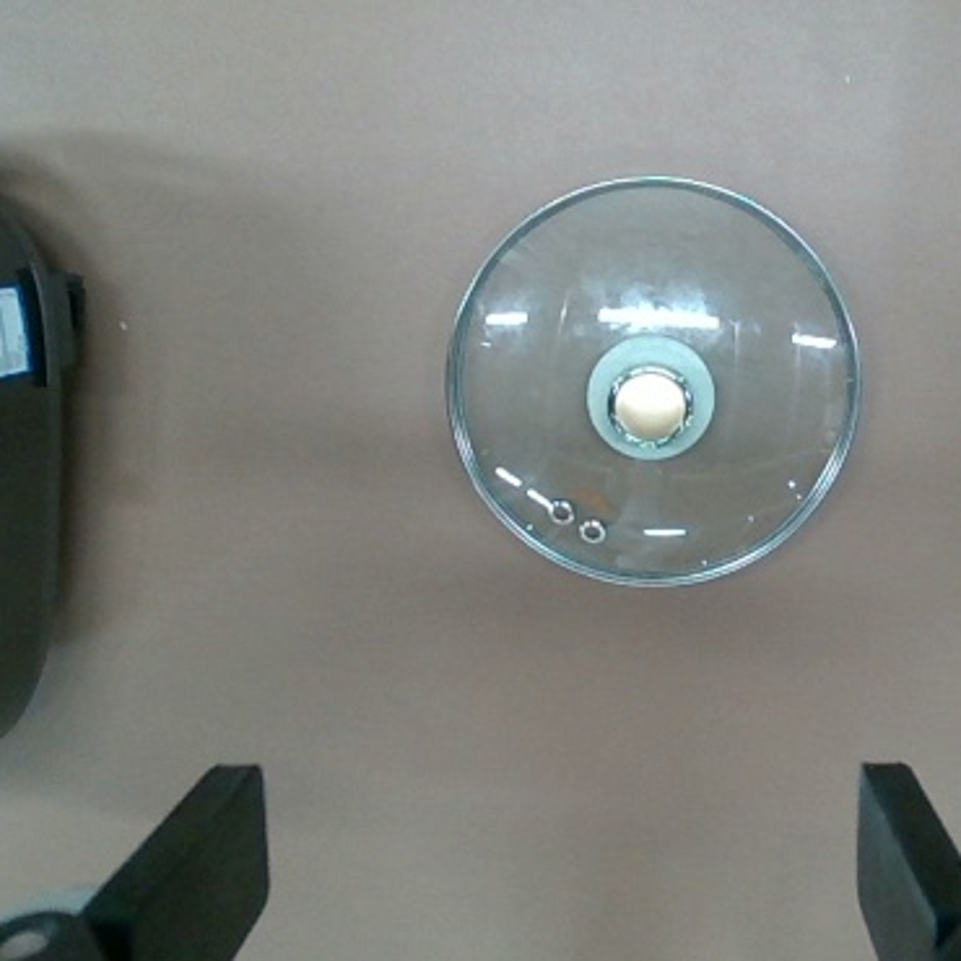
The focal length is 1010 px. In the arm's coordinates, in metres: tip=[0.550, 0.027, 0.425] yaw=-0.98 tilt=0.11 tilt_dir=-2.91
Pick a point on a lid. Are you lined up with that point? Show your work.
Lid: at (653, 362)
Going straight down, the gripper lands at: (638, 387)
Error right in the picture ≈ 0.008 m
Error up in the picture ≈ 0.010 m
Picture right, in the arm's axes = (cos(yaw), sin(yaw)) = (cos(-0.98), sin(-0.98)) = (0.557, -0.830)
Picture up, in the arm's axes = (-sin(yaw), cos(yaw)) = (0.830, 0.557)
Move = error right × picture right + error up × picture up = 0.008 × (0.557, -0.830) + 0.010 × (0.830, 0.557) = (0.013, -0.001) m
Goal = tip + move = (0.550, 0.027) + (0.013, -0.001) = (0.563, 0.026) m
Distance to move = √(0.013² + (-0.001)²) = 0.013 m
Lined up (within 0.02 m)? 0.013 < 0.02, so yes
